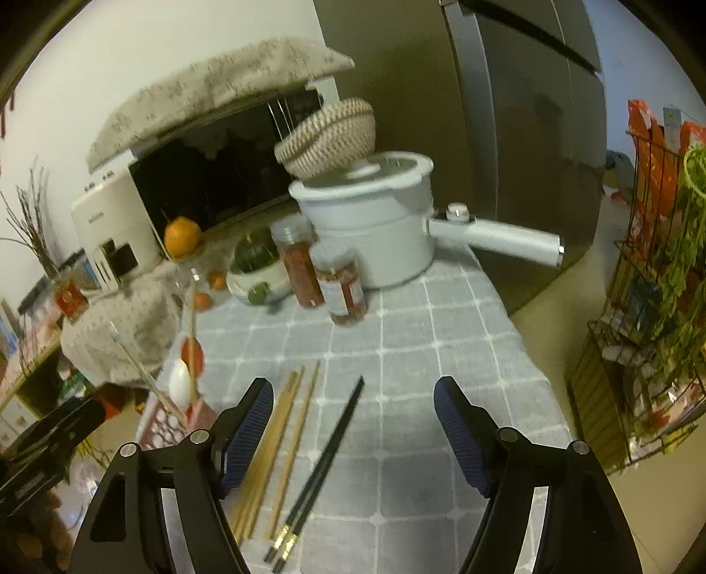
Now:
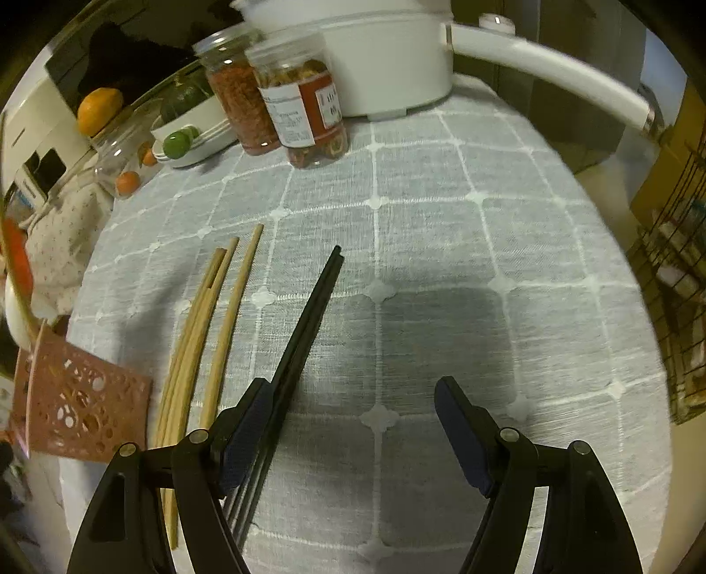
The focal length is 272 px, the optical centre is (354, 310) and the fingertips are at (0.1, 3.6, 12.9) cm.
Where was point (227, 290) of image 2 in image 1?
[300, 395]
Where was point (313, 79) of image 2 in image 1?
[348, 280]
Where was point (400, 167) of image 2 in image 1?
[396, 328]
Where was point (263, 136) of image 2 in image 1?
[314, 299]
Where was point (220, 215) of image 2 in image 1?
[289, 350]
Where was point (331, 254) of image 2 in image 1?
[358, 379]
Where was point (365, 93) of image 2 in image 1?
[377, 273]
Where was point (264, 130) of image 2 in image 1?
[315, 295]
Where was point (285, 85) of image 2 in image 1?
[332, 281]
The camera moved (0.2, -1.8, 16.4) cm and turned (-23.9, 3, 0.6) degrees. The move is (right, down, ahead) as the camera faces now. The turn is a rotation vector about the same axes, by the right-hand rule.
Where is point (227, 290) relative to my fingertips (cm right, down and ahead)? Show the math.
Match in image 1: (300, 395)
Lens distortion: too large to triangulate
Depth by eye: about 17.0 cm
Right of the camera: about -8.7 cm
Down from the camera: about -1.3 cm
Offset = (right, down, depth) - fingertips = (-8.7, -1.3, 17.0) - (0.1, 3.6, 12.9) = (-8.8, -4.9, 4.1) cm
Would the fingertips close on that exact spot? no
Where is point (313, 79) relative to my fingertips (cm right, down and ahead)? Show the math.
Match in image 1: (348, 280)
Lens distortion: too large to triangulate
Depth by eye: about 13.6 cm
Right of the camera: about -2.9 cm
Down from the camera: about -15.9 cm
Offset = (right, down, depth) - fingertips = (-2.9, -15.9, 13.6) - (0.1, 3.6, 12.9) = (-3.0, -19.5, 0.7) cm
Would the fingertips close on that exact spot? no
